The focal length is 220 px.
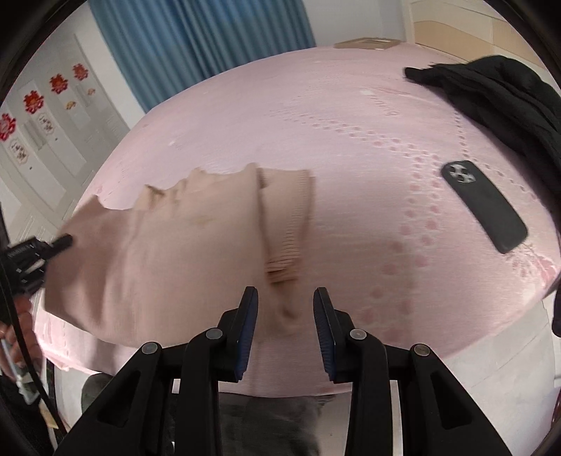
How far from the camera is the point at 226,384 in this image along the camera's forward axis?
0.14 m

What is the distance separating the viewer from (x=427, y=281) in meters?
0.14

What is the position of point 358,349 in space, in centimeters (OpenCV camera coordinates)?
(2.7, 4.0, 6.7)

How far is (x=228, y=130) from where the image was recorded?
402 millimetres

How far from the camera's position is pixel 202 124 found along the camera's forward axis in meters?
0.48

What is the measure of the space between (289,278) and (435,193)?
0.591 ft

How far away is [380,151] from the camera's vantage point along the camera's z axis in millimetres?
249

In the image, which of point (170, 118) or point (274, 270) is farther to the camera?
point (170, 118)

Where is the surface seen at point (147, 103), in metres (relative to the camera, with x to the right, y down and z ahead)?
(-1.398, -1.376, 1.543)

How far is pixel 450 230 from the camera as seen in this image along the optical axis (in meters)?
0.16

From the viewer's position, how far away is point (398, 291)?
0.15 metres

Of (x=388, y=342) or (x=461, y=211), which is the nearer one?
(x=388, y=342)

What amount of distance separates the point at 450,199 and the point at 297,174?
0.18 metres

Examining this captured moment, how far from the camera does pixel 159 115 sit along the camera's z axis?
0.84 meters

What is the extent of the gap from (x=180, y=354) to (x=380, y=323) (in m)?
0.13

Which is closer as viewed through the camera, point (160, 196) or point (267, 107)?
point (160, 196)

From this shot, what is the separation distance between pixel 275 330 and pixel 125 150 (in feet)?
3.15

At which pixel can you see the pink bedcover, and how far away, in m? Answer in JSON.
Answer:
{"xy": [333, 140], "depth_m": 0.285}
